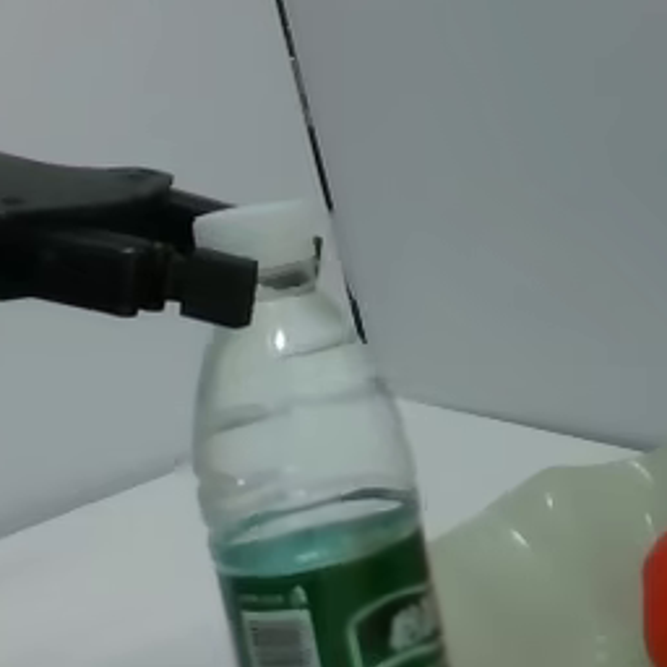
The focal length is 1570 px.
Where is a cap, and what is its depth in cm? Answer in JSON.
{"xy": [277, 235], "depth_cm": 45.6}
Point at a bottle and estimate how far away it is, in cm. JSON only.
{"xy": [300, 444], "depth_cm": 45.2}
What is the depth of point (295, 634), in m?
0.452
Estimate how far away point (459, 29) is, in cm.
83.9
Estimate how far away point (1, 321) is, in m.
0.920
